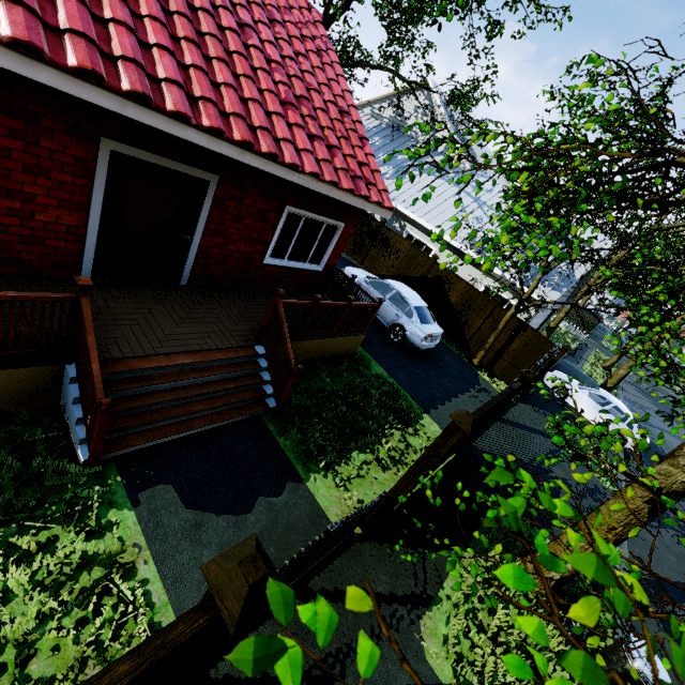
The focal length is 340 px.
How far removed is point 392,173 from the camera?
18969 millimetres

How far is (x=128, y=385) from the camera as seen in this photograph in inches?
182

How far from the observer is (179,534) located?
13.3ft

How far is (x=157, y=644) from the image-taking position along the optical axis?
59.1 inches

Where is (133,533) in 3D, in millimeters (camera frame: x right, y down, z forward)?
(-2357, 2152, 3857)

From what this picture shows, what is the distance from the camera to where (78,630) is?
310 cm

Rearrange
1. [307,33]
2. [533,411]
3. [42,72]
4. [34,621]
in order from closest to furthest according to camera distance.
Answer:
[34,621] < [42,72] < [307,33] < [533,411]

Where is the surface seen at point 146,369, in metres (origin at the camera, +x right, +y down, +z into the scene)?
(-2.79, 0.39, 4.86)

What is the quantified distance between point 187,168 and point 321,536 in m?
5.69

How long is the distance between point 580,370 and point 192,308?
86.6 ft

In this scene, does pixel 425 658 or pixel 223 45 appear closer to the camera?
pixel 425 658

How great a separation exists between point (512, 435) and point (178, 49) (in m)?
11.9

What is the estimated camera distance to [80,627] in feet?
10.2

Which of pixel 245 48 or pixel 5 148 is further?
pixel 245 48

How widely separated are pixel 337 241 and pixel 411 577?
7.48 meters

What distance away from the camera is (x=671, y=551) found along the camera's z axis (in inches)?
387

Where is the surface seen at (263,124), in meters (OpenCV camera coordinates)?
(-1.30, -3.59, 5.65)

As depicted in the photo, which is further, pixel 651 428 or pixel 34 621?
pixel 651 428

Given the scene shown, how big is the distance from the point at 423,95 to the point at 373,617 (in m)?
24.2

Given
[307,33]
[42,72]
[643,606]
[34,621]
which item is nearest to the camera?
[643,606]

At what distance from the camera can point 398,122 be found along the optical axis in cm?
2111

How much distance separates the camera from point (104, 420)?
3730 mm

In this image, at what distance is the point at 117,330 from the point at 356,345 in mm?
5662
